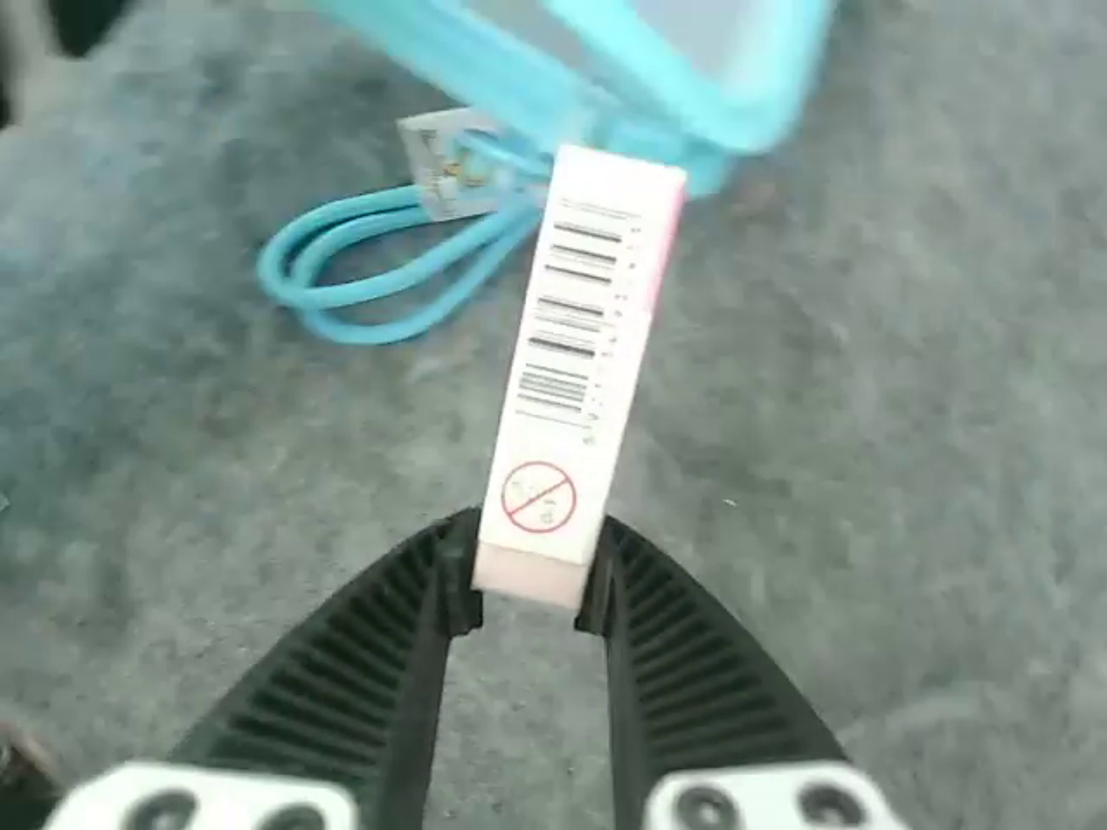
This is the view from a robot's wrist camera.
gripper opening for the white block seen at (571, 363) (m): 0.017
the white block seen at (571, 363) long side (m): 0.064
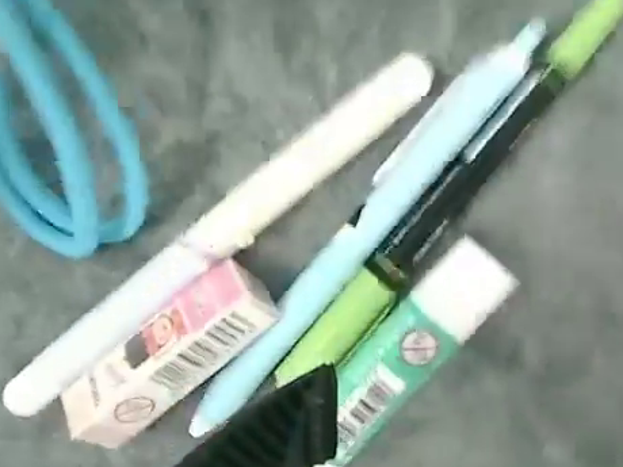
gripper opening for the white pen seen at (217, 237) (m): 0.013
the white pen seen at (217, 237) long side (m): 0.142
